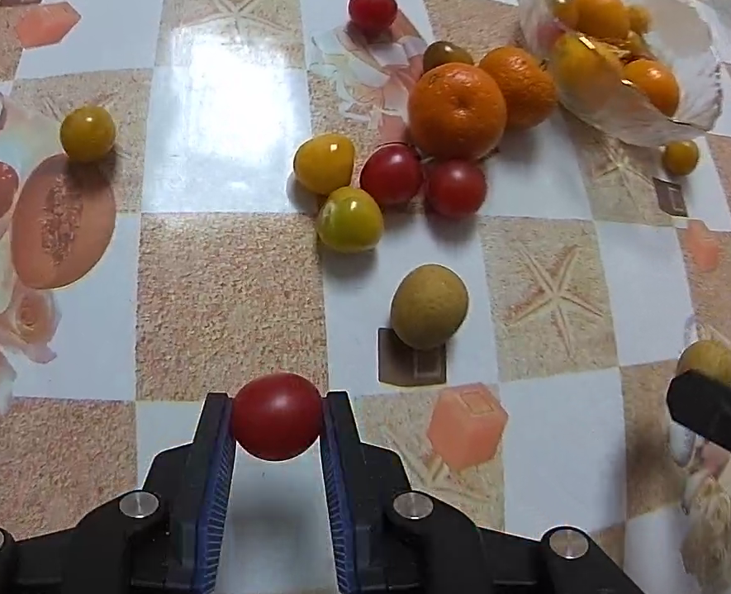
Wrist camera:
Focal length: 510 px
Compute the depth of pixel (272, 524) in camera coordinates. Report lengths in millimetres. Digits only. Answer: 151
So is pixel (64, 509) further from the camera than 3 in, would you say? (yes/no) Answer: yes
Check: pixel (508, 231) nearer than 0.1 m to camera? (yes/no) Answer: no
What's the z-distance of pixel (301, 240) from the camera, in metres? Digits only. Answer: 0.177
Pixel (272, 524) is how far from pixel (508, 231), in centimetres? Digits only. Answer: 14.1
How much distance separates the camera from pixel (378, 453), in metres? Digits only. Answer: 0.098
